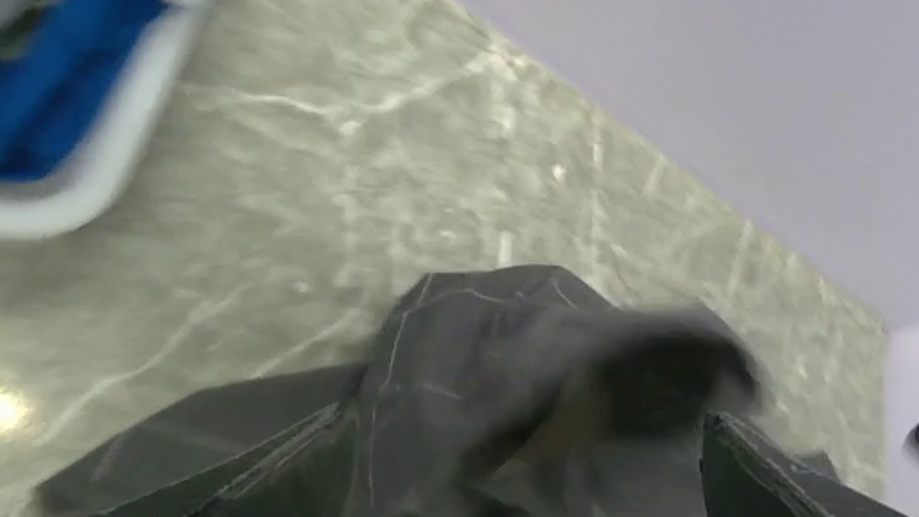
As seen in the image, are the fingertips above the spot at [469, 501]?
yes
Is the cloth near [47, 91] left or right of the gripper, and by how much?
19.2 centimeters to the left
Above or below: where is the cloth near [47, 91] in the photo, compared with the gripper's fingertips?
above
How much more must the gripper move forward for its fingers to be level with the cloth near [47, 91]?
about 15.8 centimeters
